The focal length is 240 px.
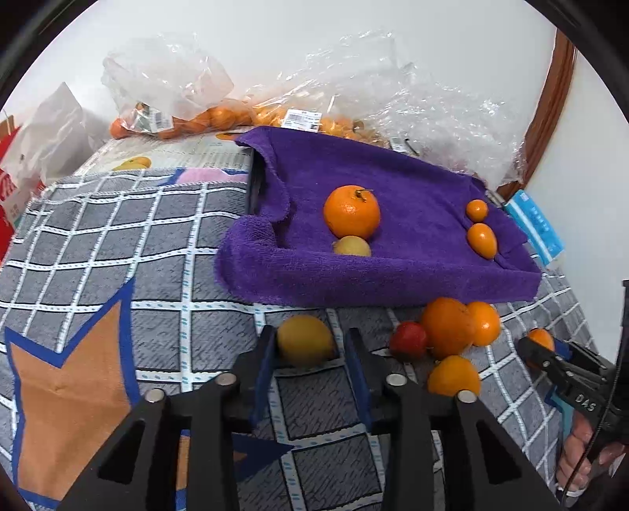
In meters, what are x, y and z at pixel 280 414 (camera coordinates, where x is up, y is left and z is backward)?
(-0.065, 0.014, -0.097)

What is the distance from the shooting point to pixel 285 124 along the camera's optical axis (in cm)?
31.3

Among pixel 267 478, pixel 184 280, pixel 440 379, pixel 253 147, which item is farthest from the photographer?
pixel 253 147

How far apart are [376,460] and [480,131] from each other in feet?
1.460

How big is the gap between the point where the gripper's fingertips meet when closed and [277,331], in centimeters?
2.3

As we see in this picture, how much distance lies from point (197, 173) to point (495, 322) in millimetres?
290

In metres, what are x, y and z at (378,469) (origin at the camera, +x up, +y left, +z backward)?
(-0.093, -0.032, -0.083)

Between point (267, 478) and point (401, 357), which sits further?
point (401, 357)

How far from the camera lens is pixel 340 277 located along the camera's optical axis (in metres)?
0.126

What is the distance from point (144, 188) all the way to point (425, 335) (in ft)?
0.841

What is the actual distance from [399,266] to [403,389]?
0.077 meters

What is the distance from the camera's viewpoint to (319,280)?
12.6 centimetres

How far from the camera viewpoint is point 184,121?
0.252 metres

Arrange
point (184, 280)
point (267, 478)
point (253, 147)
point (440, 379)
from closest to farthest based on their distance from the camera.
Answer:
point (267, 478) → point (440, 379) → point (184, 280) → point (253, 147)

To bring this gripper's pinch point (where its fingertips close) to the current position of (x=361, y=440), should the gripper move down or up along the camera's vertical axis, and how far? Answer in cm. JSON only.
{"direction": "down", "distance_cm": 4.5}

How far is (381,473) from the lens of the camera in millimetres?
82

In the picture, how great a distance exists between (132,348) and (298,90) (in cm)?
38.7

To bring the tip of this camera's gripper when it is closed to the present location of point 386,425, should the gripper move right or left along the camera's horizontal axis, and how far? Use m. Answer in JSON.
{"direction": "right", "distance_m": 0.025}

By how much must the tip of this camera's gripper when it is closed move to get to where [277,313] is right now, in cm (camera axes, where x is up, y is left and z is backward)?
(1.2, 1.8, -0.3)

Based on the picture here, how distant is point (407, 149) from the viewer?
33.5cm

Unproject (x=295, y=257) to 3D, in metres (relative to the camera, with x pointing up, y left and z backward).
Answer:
(0.008, 0.007, -0.116)

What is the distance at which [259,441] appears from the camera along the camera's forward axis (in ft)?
0.281

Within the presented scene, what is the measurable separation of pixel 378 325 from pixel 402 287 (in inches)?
1.08

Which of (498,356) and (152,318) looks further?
(498,356)

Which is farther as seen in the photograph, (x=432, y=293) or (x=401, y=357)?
(x=432, y=293)

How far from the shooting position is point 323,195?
21.8 centimetres

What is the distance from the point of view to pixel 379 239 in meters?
0.194
